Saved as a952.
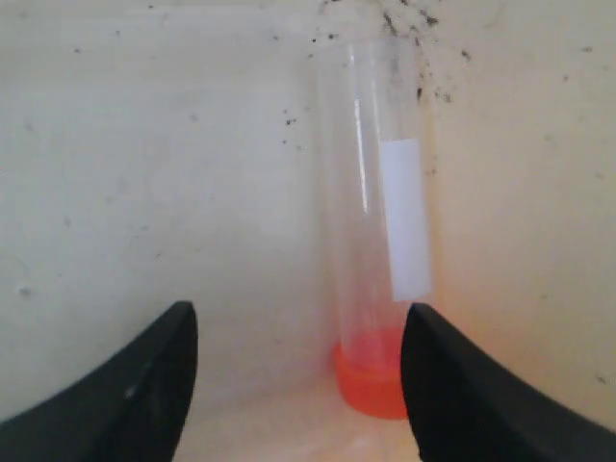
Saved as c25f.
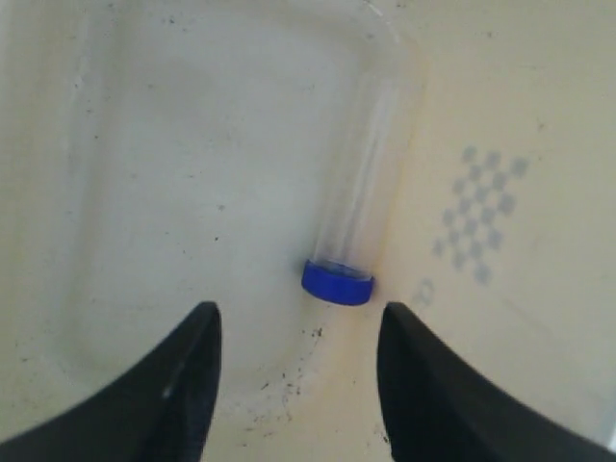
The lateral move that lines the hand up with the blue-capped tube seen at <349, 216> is 2.3 centimetres to the right.
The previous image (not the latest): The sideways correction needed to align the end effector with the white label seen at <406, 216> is 3.1 centimetres to the right.
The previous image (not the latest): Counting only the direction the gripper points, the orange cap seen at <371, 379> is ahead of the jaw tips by 1.4 centimetres.
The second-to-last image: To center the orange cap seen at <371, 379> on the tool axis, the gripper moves 2.0 centimetres to the right and 2.5 centimetres down.
